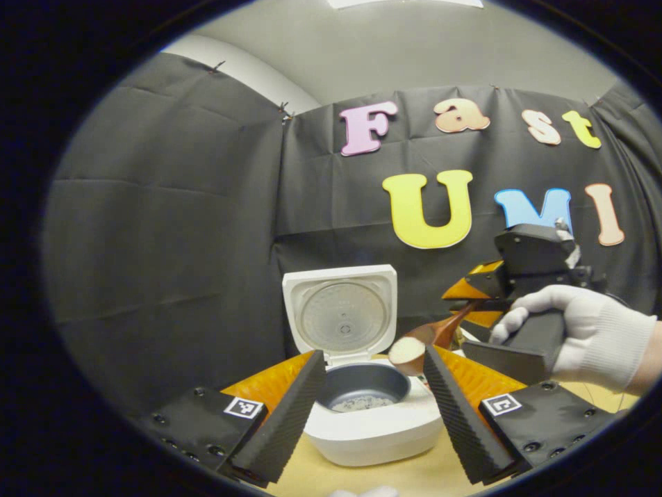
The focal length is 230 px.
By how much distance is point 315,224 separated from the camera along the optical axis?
3.131ft

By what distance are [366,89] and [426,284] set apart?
2.71 m

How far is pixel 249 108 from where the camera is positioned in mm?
876

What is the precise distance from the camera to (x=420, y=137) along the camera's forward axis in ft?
2.65

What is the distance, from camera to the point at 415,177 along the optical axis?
801 millimetres

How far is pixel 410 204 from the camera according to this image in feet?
2.62

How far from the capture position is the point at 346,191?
921mm

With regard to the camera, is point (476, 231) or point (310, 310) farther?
point (476, 231)

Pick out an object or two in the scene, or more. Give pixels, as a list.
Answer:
- rice cooker (371, 422)

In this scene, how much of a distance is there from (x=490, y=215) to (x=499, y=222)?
0.05m

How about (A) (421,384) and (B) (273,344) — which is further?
(B) (273,344)

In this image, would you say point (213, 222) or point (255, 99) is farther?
point (255, 99)

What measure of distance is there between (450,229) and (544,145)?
69.4 centimetres

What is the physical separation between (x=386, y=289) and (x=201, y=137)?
93.2 cm

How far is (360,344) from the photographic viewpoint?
51.3 centimetres

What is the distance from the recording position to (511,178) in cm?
62.5

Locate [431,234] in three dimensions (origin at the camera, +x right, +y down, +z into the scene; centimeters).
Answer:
(36.9, -6.0, 75.4)

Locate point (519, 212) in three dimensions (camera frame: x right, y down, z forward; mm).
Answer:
(696, -162, 598)
